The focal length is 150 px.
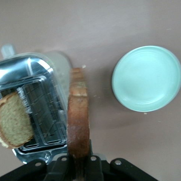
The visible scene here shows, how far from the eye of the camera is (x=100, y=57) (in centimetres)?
44.2

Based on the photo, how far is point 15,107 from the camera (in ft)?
0.983

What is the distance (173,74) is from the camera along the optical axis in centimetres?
43.1

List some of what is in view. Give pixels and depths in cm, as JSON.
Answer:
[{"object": "slice", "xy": [78, 120], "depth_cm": 11.6}]

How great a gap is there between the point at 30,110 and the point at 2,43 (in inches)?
10.76

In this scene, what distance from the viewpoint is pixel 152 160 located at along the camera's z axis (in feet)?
1.760

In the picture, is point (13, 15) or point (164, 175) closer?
point (13, 15)

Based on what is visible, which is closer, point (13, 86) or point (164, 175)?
point (13, 86)

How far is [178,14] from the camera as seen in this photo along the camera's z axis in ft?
1.310

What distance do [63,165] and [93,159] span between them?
0.082 feet

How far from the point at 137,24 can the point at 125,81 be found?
0.545 ft

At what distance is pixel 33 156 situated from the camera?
0.328 metres

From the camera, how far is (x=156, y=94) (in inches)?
18.02

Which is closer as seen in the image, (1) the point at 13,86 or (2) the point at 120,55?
(1) the point at 13,86

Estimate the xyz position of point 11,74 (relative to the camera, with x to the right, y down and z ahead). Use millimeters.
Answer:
(-152, -30, 278)

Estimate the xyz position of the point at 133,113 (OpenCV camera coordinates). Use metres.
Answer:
(0.145, 0.076, 0.488)

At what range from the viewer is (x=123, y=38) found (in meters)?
0.423

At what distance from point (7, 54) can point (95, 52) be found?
0.769 feet
